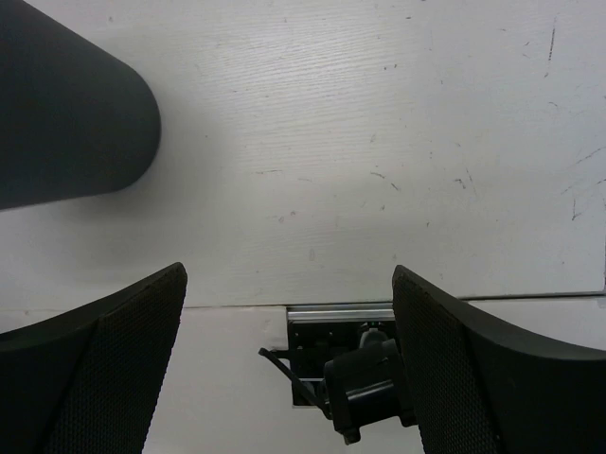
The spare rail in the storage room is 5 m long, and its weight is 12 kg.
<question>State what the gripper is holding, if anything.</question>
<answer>Nothing</answer>
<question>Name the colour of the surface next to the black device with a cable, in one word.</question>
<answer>White</answer>
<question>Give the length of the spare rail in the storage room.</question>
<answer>5 m</answer>
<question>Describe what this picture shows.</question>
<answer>A scuffed white surface is seen from above between two dark gripper fingers, with a dark rounded object at the upper left and a black device with a cable near the bottom.</answer>
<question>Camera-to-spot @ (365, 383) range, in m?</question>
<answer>0.295</answer>
